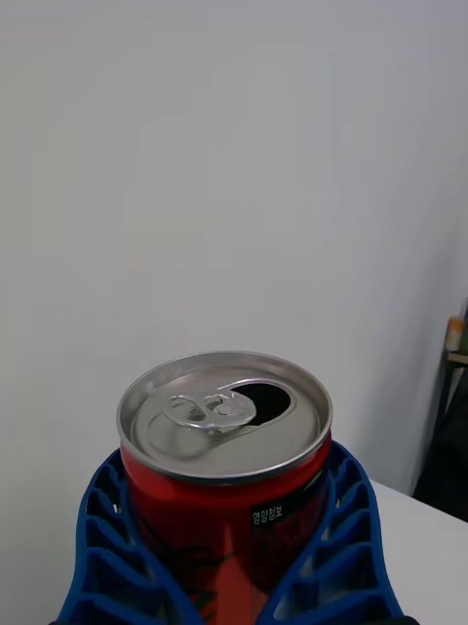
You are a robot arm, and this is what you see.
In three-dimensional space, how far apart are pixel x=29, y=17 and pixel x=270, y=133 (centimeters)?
19.3cm
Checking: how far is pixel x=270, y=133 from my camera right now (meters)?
0.314m
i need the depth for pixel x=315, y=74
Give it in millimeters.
349mm
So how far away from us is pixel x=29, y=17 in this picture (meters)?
0.162m
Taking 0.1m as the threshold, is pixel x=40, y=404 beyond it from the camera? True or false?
true
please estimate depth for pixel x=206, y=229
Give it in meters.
0.277m
